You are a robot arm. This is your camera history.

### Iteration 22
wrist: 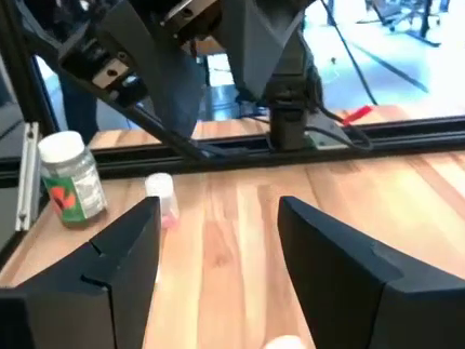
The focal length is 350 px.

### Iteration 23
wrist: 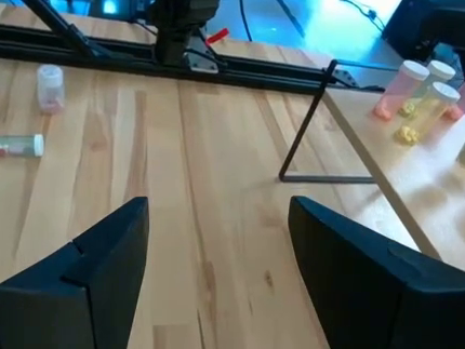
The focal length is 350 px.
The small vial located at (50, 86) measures 1.3 inches across.
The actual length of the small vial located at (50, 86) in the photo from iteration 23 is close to 2.5 inches.
